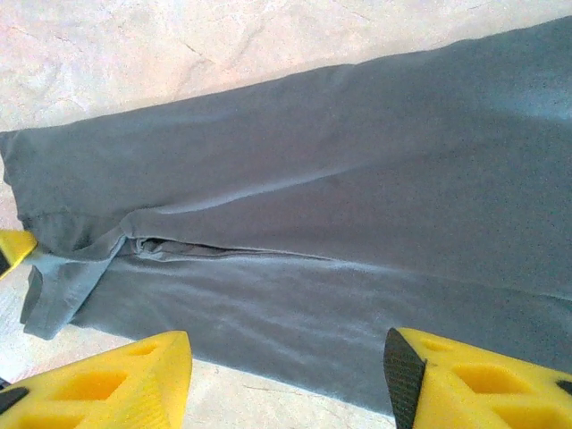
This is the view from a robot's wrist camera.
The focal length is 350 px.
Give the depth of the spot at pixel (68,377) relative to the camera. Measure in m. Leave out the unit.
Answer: 0.067
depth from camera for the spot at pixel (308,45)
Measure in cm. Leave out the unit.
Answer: 23.0
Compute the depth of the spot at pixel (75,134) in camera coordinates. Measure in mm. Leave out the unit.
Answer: 376
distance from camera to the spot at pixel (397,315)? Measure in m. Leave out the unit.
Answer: 0.231
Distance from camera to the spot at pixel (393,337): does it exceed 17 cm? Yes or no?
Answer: no
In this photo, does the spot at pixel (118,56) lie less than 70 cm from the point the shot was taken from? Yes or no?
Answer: yes
